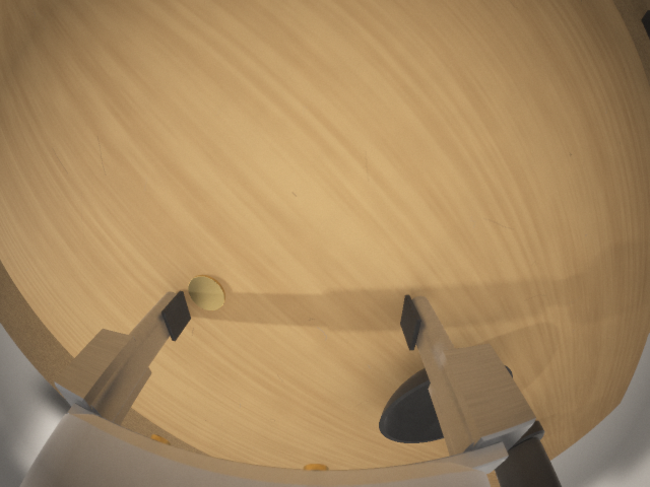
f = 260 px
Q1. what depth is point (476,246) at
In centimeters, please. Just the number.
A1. 10.9

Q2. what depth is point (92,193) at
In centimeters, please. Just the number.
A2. 10.0

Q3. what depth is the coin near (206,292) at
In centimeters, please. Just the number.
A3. 11.8

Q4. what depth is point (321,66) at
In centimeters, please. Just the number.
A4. 8.3

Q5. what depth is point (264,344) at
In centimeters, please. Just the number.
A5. 13.2

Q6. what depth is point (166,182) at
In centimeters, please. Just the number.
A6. 9.9

